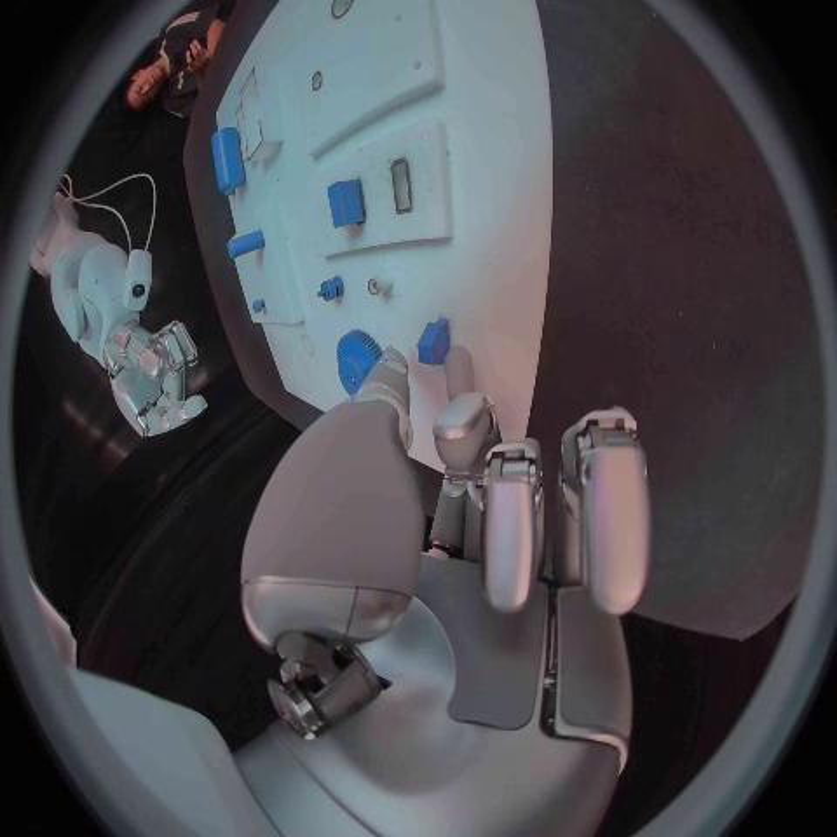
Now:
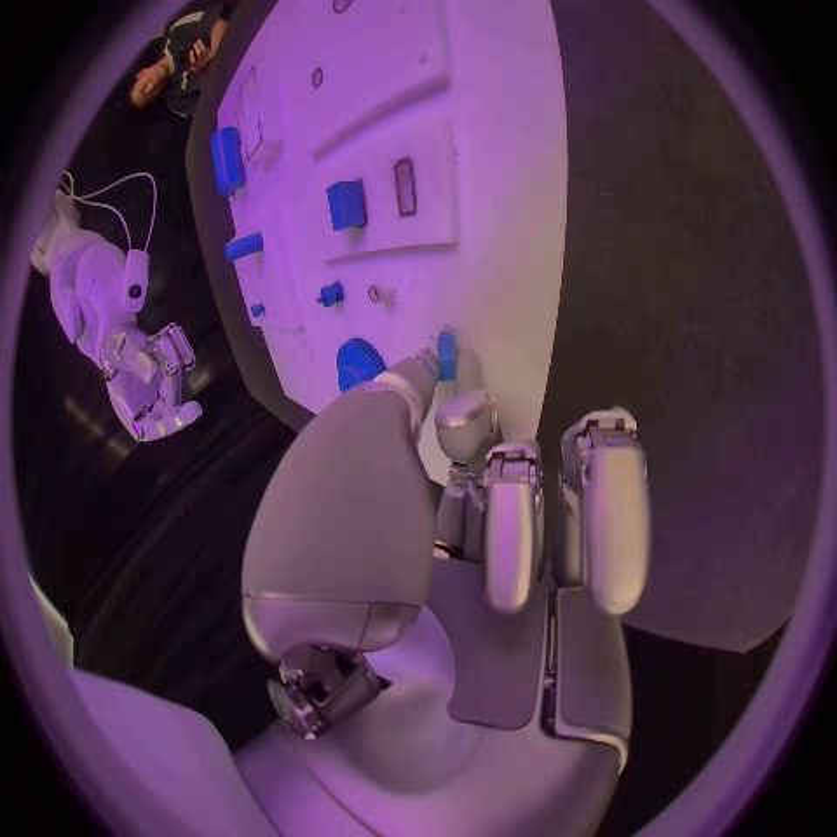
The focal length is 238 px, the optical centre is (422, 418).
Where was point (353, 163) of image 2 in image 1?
[352, 163]
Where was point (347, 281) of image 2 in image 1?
[347, 275]
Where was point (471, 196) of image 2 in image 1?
[463, 193]
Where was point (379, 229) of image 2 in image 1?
[377, 225]
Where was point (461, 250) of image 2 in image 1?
[454, 244]
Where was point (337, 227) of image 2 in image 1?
[337, 224]
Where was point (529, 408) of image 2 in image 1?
[521, 394]
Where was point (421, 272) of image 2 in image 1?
[417, 266]
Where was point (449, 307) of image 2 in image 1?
[443, 299]
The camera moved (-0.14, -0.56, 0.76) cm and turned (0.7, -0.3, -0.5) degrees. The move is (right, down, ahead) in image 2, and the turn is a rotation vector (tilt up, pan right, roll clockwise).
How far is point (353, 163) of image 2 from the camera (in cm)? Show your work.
Same point in image 1: (352, 163)
Lens distortion: too large to triangulate
Depth by eye ≈ 11.2 cm
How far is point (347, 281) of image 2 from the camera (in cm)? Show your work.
Same point in image 1: (347, 275)
Lens distortion: too large to triangulate
Depth by eye ≈ 17.1 cm
